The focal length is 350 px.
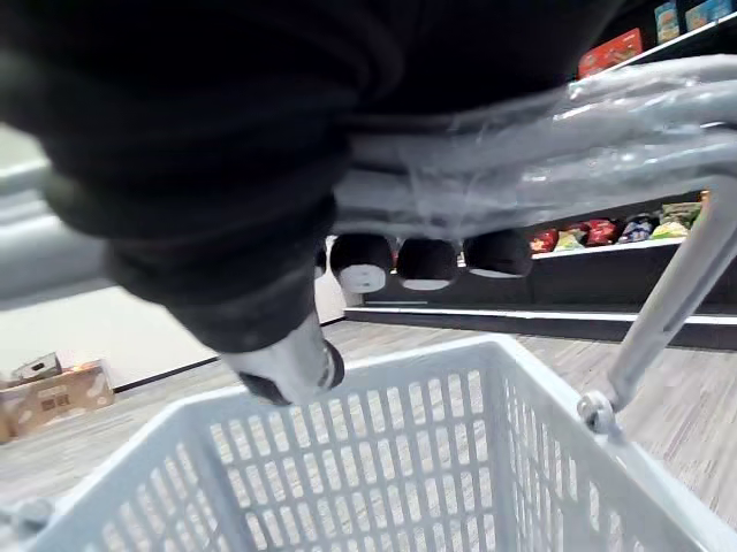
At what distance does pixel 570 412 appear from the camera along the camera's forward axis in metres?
0.16

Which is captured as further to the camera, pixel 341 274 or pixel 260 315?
pixel 341 274

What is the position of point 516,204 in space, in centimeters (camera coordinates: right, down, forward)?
(3.4, -1.8, 7.4)

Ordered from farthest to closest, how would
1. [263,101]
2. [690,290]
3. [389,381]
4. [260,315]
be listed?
[389,381], [690,290], [260,315], [263,101]

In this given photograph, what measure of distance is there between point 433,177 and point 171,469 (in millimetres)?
268

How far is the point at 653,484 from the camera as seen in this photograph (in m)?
0.12

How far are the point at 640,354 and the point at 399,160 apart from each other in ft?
0.35

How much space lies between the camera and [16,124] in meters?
0.04

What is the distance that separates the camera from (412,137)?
7.2 cm

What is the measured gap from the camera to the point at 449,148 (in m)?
0.07

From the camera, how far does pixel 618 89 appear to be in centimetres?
6.8

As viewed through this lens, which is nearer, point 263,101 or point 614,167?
point 263,101

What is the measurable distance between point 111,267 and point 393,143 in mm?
58

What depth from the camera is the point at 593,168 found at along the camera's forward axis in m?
0.07

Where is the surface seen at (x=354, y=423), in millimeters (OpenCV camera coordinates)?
(-4, 105, 269)

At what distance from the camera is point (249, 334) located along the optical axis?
2.75 inches

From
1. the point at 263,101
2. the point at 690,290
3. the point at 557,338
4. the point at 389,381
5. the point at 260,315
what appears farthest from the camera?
the point at 557,338

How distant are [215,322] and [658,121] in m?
0.09

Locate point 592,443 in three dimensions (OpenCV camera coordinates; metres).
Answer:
(0.096, 0.064, 0.142)

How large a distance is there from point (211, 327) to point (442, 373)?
0.22 meters

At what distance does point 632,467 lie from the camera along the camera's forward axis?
0.13m

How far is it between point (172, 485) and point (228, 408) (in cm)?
6.0

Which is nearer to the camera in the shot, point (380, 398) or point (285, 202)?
point (285, 202)
